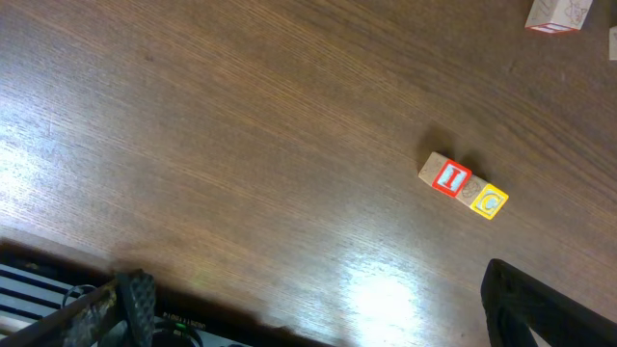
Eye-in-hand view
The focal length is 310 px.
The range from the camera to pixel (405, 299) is 372 mm.
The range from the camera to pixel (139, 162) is 292 mm.
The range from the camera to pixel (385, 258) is 351 mm.
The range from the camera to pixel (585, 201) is 354 mm.
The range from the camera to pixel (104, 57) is 262 mm.
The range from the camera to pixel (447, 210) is 339 mm.
